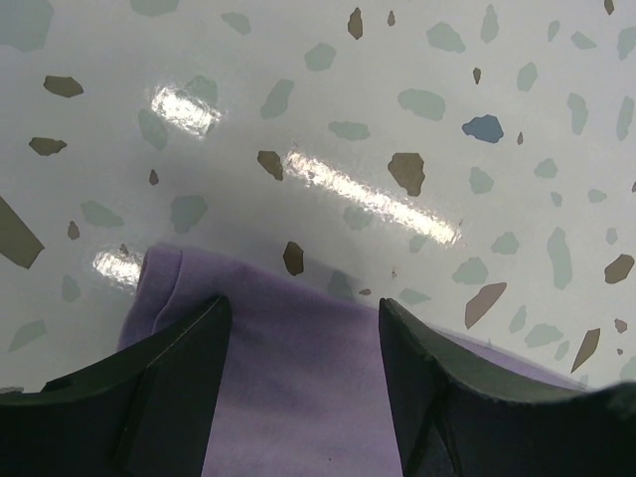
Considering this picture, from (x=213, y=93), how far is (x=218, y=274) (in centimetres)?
6.6

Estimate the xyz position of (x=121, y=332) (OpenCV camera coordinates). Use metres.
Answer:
(-0.077, 0.034, 0.145)

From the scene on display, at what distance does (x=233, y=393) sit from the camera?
160 mm

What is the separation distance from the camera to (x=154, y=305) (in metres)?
0.145

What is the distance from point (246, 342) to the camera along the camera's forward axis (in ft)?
0.514

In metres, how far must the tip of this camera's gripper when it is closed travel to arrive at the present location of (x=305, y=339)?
0.021

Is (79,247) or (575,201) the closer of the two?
(79,247)

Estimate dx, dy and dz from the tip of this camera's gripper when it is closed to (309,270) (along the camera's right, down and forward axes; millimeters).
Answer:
(2, -13, 10)

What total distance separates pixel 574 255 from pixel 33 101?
0.762 feet

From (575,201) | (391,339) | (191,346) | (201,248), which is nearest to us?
(191,346)

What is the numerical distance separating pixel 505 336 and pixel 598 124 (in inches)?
4.24

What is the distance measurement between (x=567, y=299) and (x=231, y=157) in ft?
0.576

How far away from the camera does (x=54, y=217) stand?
13.2 centimetres

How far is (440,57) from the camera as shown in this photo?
0.498 ft

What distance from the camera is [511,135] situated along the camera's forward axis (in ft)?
0.546

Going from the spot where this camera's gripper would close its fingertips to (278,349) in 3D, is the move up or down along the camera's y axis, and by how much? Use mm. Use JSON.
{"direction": "down", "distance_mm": 20}

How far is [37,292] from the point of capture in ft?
0.445

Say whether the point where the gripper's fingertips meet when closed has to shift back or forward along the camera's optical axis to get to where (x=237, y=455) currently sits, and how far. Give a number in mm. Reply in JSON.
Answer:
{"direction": "forward", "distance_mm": 20}

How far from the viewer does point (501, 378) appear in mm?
75

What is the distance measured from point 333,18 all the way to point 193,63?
5.3cm

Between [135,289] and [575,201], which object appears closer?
[135,289]

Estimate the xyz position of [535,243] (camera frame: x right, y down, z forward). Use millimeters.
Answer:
(99, 1, 181)

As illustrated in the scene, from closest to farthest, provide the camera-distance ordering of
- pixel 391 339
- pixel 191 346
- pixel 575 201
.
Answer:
pixel 191 346, pixel 391 339, pixel 575 201

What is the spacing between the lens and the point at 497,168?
0.552 ft

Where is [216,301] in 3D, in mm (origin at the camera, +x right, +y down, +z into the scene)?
(-39, 21, 138)

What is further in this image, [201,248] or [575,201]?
[575,201]

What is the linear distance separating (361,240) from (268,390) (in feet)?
0.244
